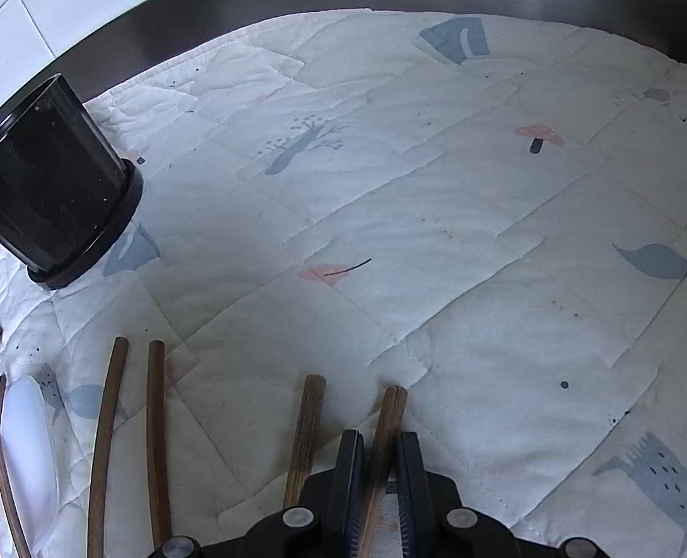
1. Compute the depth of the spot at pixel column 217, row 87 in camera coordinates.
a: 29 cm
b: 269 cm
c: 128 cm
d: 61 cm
a
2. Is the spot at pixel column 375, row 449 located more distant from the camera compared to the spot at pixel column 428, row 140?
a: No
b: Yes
a
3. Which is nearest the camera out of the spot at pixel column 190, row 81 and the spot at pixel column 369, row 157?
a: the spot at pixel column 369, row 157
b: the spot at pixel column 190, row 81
a
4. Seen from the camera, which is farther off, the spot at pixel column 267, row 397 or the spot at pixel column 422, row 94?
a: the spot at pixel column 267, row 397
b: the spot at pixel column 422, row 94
b
